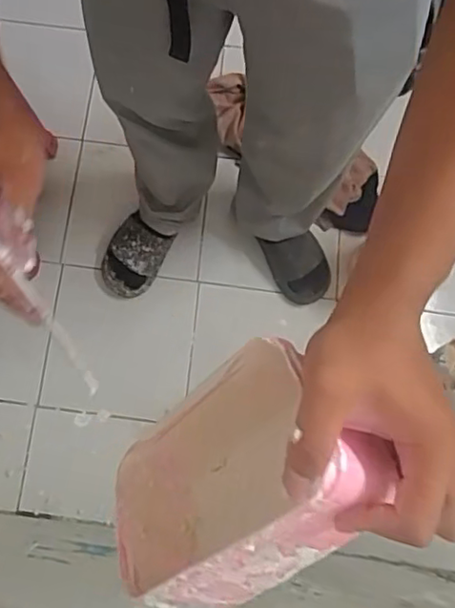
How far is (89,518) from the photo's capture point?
46.23 inches

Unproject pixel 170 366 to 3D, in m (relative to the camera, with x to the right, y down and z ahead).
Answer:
(-0.124, 0.125, 1.256)

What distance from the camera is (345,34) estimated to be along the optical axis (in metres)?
0.613

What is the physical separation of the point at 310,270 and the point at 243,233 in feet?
0.551

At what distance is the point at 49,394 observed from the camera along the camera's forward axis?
1.206 m

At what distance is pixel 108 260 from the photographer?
1.234 m

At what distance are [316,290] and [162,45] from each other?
0.749m

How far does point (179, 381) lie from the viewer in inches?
49.30

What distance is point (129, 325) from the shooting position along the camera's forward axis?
1.258m

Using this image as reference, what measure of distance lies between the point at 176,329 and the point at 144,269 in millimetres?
146

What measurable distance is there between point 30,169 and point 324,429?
23.2 centimetres

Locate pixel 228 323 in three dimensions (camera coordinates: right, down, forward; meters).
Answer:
(-0.004, 0.035, 1.292)

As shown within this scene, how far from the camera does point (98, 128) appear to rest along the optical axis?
1.354m

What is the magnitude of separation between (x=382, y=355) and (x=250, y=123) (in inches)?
25.75

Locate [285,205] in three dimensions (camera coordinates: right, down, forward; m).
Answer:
(0.099, -0.179, 1.073)

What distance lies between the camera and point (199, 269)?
1.301 m

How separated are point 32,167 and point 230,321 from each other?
94.5cm

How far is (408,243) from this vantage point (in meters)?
0.357
